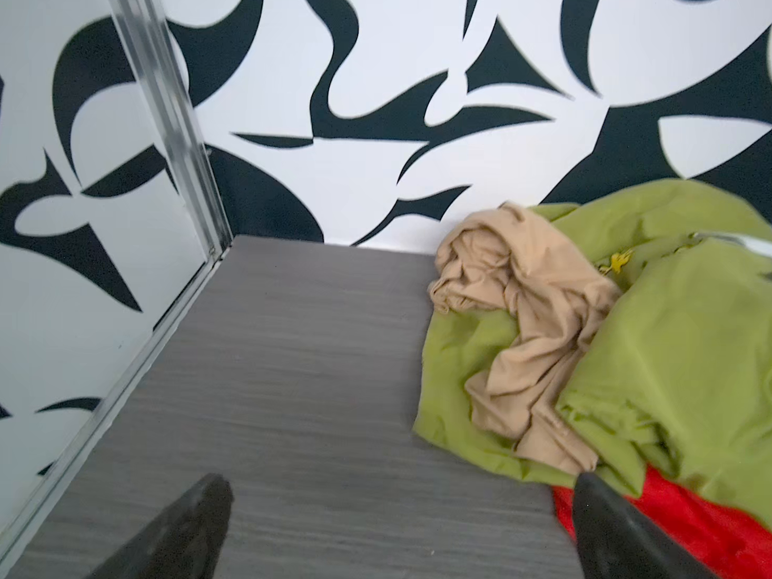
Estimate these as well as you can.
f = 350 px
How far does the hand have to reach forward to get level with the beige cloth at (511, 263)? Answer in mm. 269
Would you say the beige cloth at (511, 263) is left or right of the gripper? right
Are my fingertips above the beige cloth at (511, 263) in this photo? no
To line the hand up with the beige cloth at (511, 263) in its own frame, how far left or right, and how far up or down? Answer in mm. right 121, then down 44
